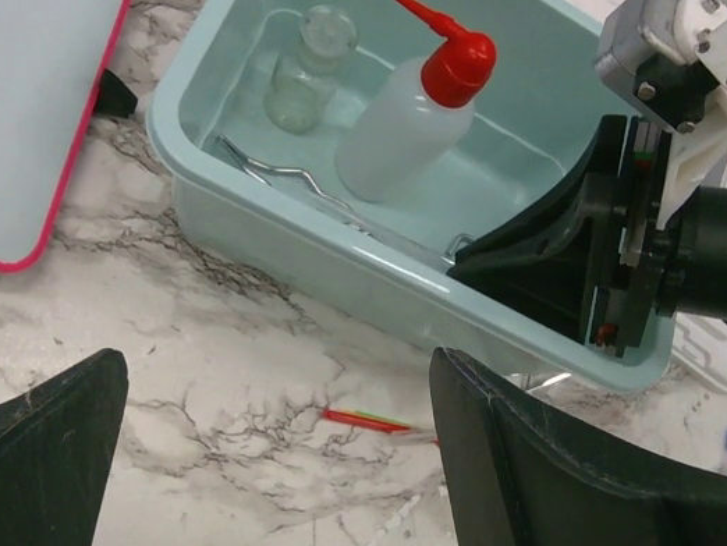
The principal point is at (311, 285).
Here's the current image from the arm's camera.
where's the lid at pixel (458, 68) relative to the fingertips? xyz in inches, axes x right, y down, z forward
3.4, -5.3, 6.8
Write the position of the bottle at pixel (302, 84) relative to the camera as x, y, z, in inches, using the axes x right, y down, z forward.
-0.2, -5.2, 15.6
